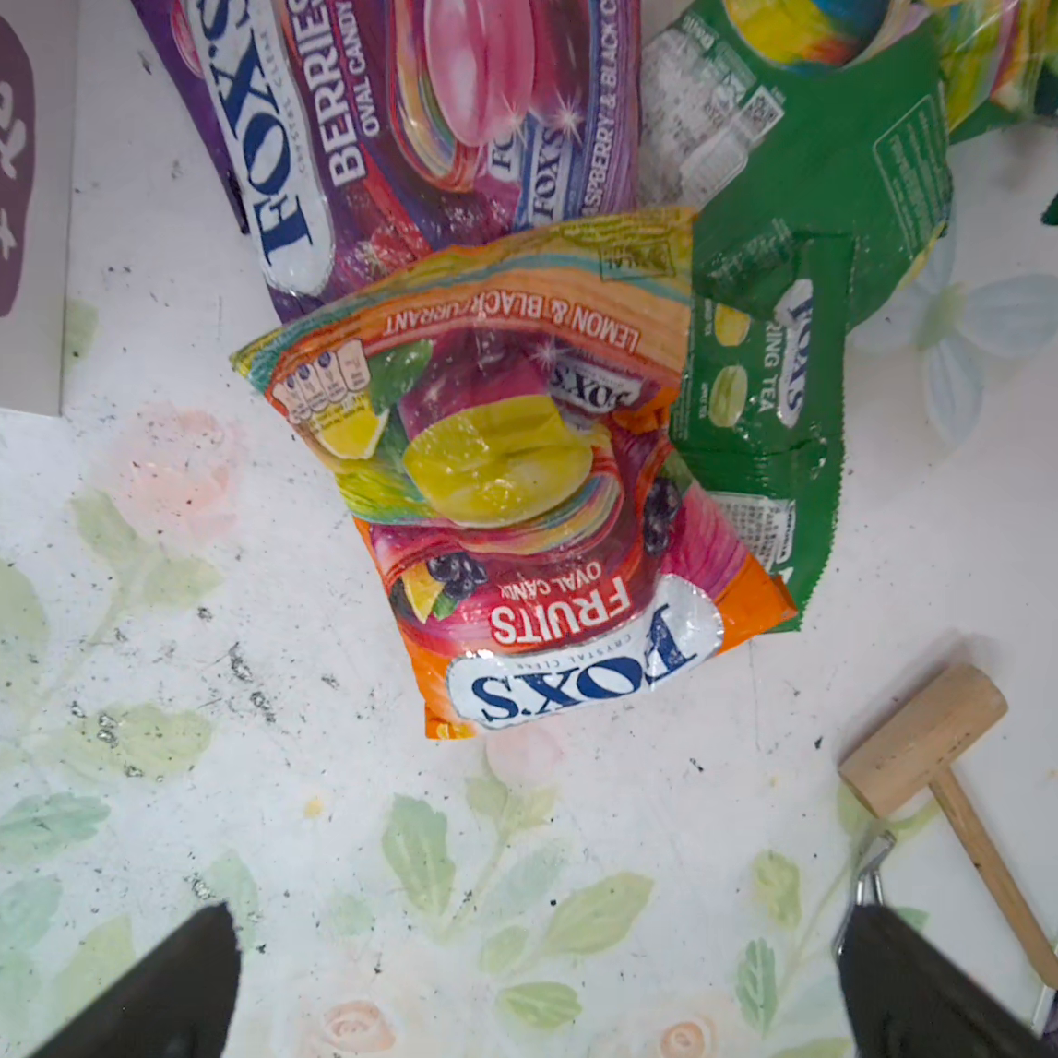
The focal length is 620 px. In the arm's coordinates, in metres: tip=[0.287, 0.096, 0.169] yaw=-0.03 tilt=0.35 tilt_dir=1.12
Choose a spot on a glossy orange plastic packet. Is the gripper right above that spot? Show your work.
Glossy orange plastic packet: at (536, 499)
Going straight down, the gripper lands at: (482, 696)
Gap right in the image ~ 0.012 m
Gap up in the image ~ 0.061 m
Image right, in the arm's axes = (cos(yaw), sin(yaw)) = (cos(-0.03), sin(-0.03)) = (1.000, -0.030)
Image up, in the arm's axes = (-sin(yaw), cos(yaw)) = (0.030, 1.000)
Move = gap right * image right + gap up * image up = 0.012 * (1.000, -0.030) + 0.061 * (0.030, 1.000) = (0.014, 0.061) m
Goal = tip + move = (0.287, 0.096) + (0.014, 0.061) = (0.301, 0.157) m
Length of the move = sqrt(0.014**2 + 0.061**2) = 0.063 m
Lined up (within 0.02 m)? 0.063 >= 0.02, so no
